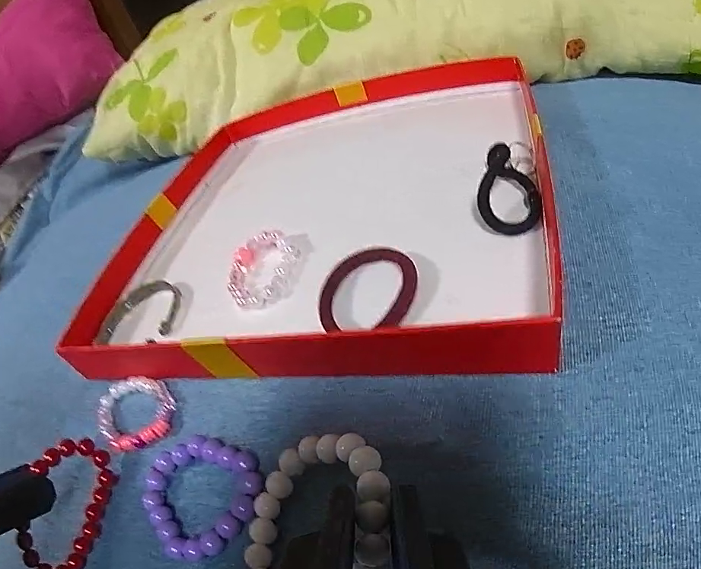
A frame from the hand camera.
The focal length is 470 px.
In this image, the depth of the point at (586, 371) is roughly 15.0 cm.
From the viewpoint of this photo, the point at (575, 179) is 23.2 cm away.
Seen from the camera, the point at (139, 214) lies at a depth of 42.0 cm.
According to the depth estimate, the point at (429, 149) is 28.9 cm from the camera.
